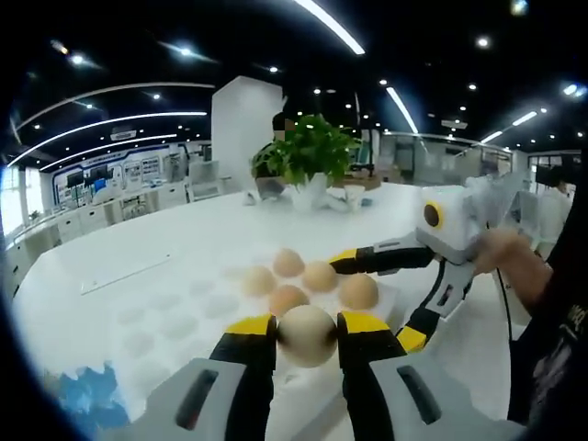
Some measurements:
If you ran a tape measure from the lens to each object, which of the pale beige egg near (319, 276) or the potted plant near (310, 160) would give the smaller reading?
the pale beige egg
Suppose a sound pulse were emitted from the camera. Which would it hit sooner, the potted plant near (310, 160) or the pale beige egg near (319, 276)?
the pale beige egg
